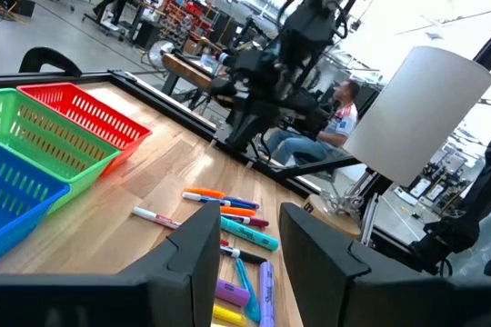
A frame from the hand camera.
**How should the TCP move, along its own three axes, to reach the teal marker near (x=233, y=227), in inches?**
Left by 0.2 in, down by 7.3 in, forward by 11.5 in

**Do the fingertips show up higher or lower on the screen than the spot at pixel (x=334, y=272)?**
Higher

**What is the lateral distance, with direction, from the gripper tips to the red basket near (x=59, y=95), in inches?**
Left by 10.5 in

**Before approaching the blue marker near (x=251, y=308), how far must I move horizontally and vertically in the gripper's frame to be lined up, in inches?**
Right by 0.6 in, down by 8.1 in

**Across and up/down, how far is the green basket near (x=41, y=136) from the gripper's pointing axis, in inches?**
Left by 9.6 in, down by 1.4 in

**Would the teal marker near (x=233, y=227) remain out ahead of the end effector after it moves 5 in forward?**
Yes

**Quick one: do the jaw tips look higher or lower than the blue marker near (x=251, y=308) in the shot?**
Higher

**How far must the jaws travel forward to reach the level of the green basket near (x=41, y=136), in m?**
0.258 m

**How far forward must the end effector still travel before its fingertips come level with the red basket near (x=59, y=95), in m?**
0.356 m

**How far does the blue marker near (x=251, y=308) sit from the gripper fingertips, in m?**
0.260 m

